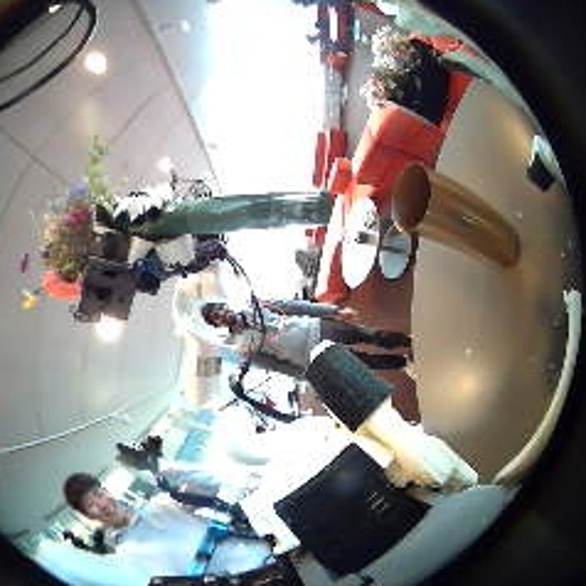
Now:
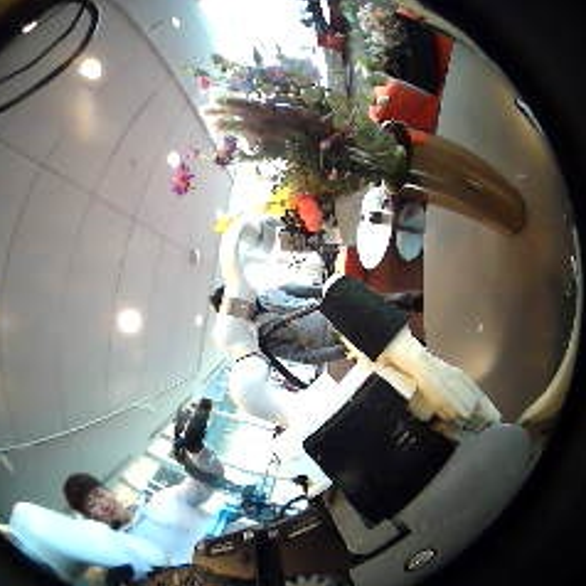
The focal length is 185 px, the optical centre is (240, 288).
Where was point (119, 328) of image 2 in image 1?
[99, 336]
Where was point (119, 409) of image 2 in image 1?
[95, 419]
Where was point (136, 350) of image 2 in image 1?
[114, 359]
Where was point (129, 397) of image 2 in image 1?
[105, 407]
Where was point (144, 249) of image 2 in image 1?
hidden
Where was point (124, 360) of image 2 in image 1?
[101, 369]
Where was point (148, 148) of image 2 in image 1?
[142, 152]
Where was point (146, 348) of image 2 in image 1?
[124, 358]
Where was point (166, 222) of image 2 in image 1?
hidden
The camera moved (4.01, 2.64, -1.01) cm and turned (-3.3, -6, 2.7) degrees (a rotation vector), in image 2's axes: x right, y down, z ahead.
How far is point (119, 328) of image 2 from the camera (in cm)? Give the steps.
Same point in image 1: (99, 336)
Lens distortion: too large to triangulate
Depth by eye ≈ 191.2 cm
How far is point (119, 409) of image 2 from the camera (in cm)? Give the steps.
Same point in image 1: (95, 419)
Lens distortion: too large to triangulate
Depth by eye ≈ 184.3 cm
